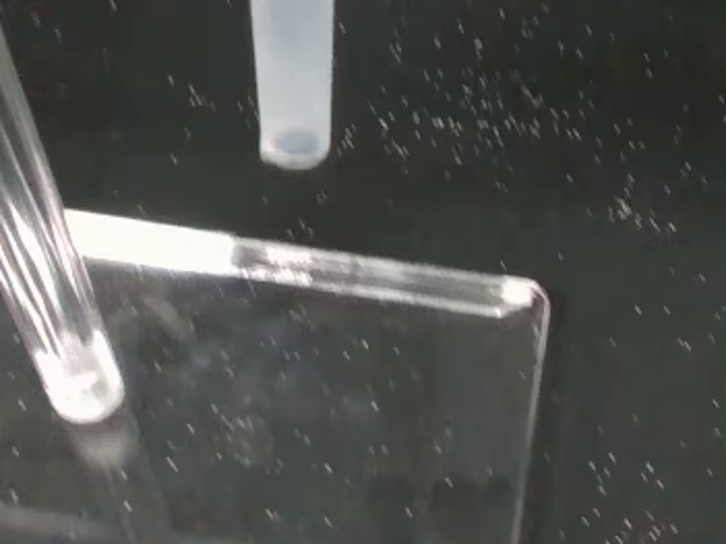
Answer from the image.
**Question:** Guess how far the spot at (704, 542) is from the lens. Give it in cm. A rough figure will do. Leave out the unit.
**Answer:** 27

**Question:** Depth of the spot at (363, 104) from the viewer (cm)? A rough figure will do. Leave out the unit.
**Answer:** 34

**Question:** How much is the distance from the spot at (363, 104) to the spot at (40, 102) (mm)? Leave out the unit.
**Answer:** 86

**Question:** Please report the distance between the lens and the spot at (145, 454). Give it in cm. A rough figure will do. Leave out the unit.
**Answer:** 28

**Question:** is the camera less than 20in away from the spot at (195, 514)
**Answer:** Yes

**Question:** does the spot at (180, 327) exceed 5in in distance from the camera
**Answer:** Yes

